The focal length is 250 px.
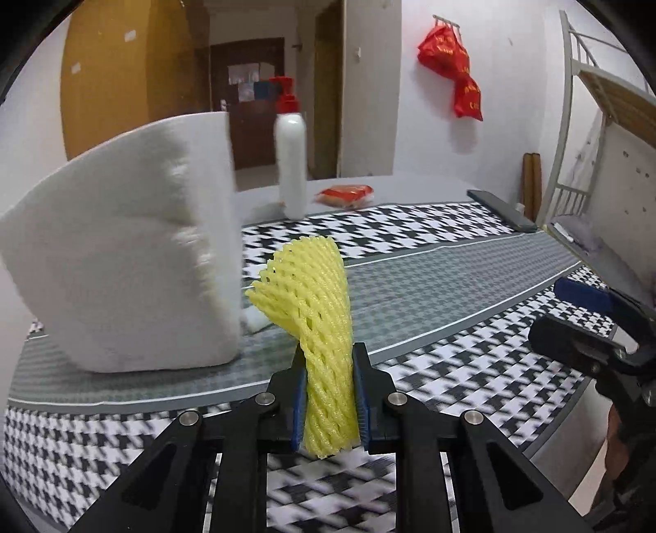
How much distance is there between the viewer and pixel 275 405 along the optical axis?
0.076 meters

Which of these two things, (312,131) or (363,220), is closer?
(363,220)

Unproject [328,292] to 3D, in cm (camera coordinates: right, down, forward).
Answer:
(-0.1, 0.3, 11.8)

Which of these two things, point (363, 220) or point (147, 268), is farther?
point (363, 220)

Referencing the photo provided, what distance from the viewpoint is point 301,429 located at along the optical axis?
0.078 meters

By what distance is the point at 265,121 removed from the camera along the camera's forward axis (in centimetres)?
295.3

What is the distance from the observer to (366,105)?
131.8cm

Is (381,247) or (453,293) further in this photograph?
(381,247)

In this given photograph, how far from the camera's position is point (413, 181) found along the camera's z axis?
491 millimetres

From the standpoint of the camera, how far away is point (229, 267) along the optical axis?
0.178 metres

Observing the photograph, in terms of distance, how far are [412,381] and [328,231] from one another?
0.693 feet

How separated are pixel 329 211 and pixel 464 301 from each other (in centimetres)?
22.7

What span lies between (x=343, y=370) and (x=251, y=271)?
0.587ft

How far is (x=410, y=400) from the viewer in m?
0.076

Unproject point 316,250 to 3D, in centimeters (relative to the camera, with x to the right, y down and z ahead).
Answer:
(-0.7, -1.9, 13.7)

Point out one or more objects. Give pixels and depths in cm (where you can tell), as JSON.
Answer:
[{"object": "white foam block", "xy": [123, 254], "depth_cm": 9.3}, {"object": "tablecloth", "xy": [431, 287], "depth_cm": 23.2}, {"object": "yellow foam net sleeve", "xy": [318, 312]}]

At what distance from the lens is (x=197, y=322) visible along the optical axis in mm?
132

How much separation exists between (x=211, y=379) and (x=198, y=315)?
5.8cm
